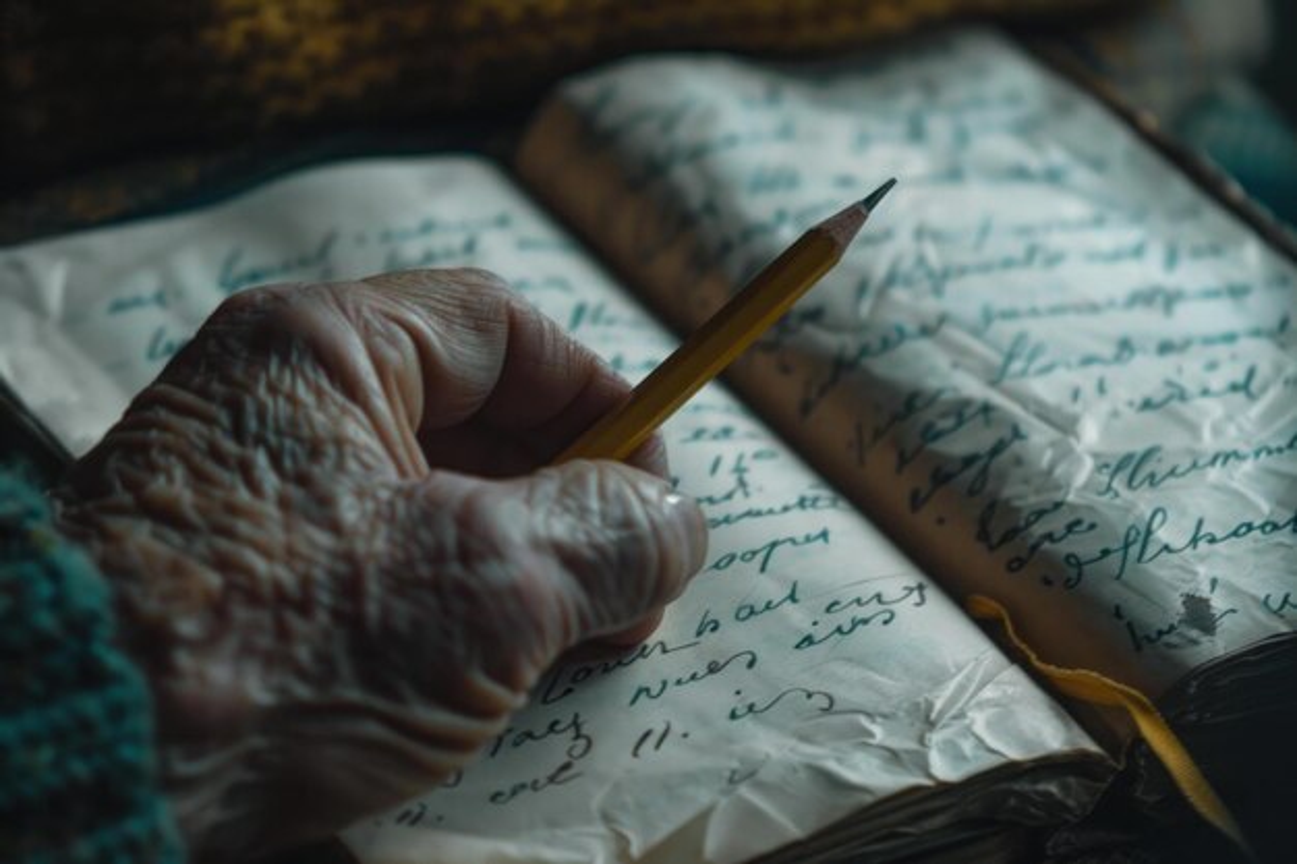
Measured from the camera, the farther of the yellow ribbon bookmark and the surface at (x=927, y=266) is the surface at (x=927, y=266).
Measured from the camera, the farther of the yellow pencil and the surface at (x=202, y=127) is the surface at (x=202, y=127).
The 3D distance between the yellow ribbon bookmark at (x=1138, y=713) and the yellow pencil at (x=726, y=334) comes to 10 cm.
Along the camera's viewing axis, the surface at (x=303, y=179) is 50 cm out.
